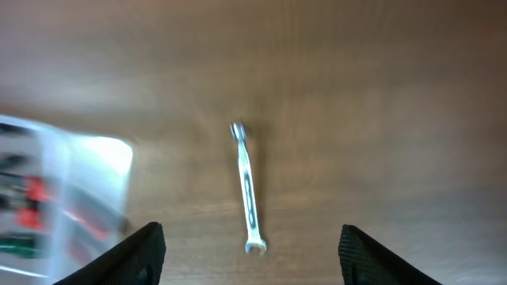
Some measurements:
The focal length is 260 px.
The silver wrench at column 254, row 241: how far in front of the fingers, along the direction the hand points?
About 10.8 centimetres
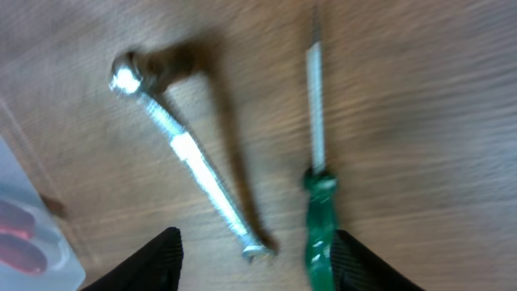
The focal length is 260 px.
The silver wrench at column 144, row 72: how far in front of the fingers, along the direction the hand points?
About 1.6 centimetres
